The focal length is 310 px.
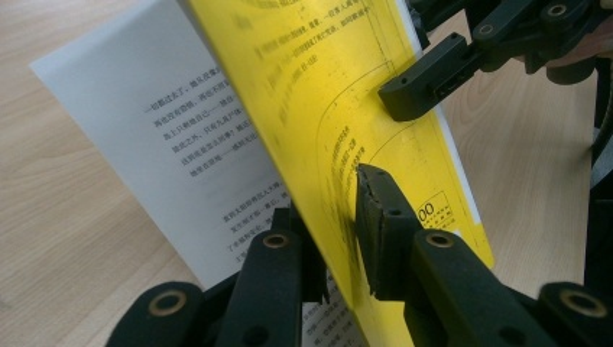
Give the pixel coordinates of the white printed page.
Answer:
(165, 145)

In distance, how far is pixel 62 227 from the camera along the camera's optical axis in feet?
0.610

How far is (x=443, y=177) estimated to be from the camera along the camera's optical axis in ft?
0.569

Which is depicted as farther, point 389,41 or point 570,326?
point 389,41

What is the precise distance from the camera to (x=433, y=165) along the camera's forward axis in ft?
0.557

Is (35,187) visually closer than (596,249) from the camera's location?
Yes

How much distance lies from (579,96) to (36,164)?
1.892 ft

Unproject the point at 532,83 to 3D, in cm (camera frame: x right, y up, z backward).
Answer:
(28.9, 11.6, -39.9)

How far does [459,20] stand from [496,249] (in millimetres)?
348

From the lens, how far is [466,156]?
0.296 m

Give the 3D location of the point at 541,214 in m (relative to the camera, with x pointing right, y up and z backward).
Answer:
(0.207, -0.036, -0.275)

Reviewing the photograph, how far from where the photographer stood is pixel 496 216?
26.4 centimetres

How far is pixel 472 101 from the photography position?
1.138 ft

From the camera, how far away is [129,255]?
0.186 m

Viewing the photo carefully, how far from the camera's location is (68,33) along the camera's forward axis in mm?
276

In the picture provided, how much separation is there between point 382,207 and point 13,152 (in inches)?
9.79

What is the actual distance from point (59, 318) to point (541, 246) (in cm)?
33.4

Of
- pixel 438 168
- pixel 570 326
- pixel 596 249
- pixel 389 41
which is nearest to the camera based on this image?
pixel 570 326
